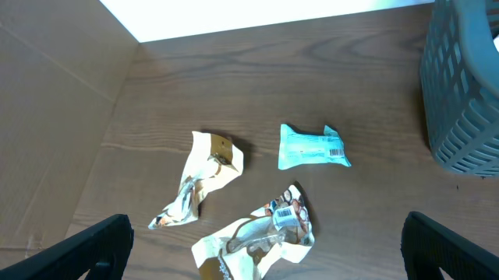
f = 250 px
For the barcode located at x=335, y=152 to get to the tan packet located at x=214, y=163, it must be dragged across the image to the left.
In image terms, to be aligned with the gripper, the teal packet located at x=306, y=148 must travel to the left.
